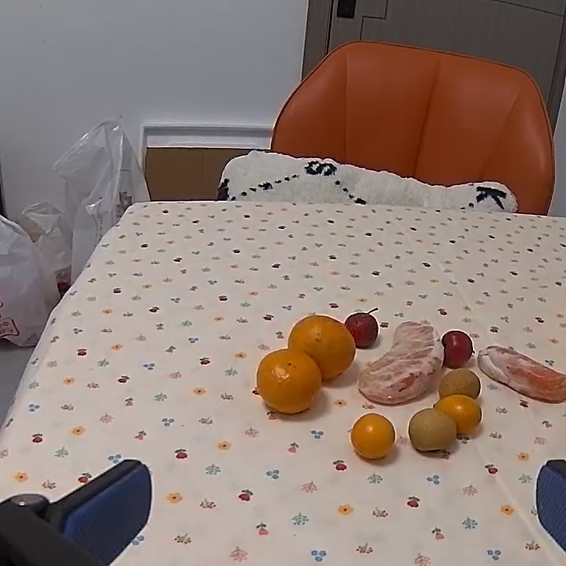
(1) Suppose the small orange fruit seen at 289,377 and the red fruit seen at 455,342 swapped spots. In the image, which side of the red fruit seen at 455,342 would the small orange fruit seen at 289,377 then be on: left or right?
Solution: right
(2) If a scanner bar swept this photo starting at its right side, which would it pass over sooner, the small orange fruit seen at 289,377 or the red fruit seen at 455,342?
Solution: the red fruit
